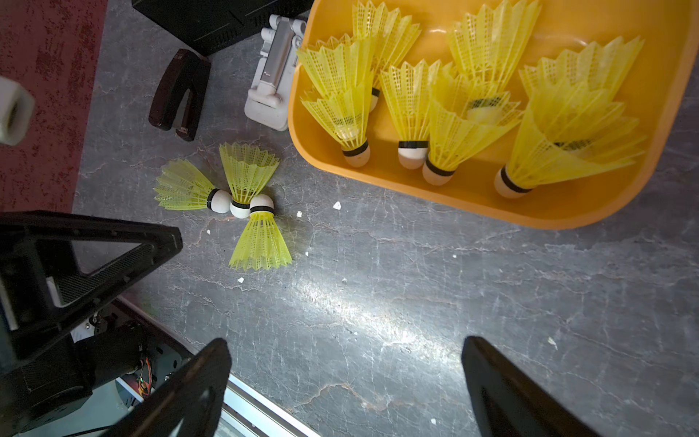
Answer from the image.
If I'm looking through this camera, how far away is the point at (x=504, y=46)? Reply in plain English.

I'd say 176mm.

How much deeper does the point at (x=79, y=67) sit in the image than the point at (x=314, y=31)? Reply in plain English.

Around 246mm deeper.

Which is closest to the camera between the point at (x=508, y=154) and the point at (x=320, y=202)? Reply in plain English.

The point at (x=508, y=154) sits closer.

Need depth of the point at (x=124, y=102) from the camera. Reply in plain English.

Around 404mm.

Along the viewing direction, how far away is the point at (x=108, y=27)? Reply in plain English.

It's about 423mm away.

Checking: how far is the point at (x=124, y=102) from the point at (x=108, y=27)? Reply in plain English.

It's about 139mm.

